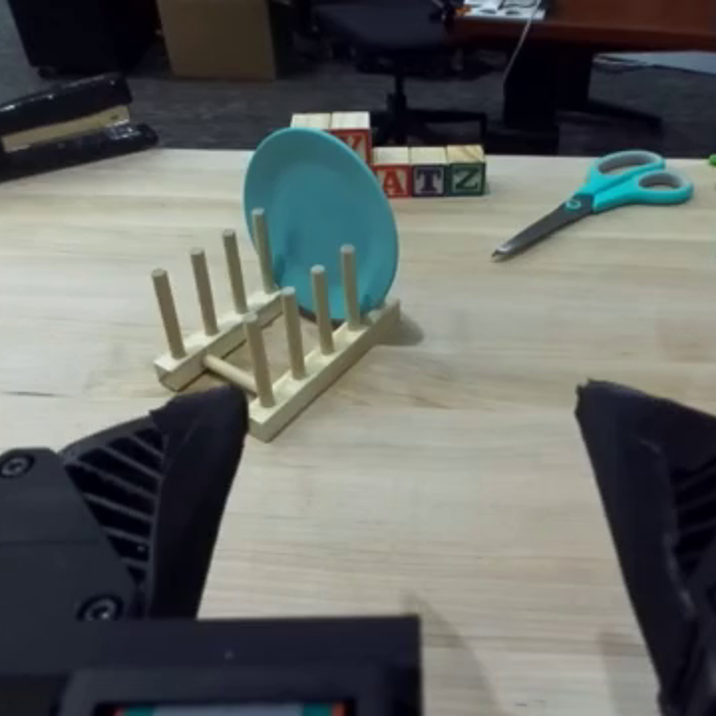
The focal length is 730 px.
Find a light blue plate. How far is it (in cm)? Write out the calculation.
Position in the image: (313, 187)
Edge pixels: (277, 132), (367, 311)
Apparent size = sqrt((367 - 277)**2 + (311 - 132)**2) = 200 px
Real size ~ 11.2 cm
Depth = focal length * real size / apparent size = 730 * 11.2 / 200 = 40.9 cm
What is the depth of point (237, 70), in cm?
309.5
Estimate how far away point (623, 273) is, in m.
0.501
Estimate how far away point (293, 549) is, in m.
0.333
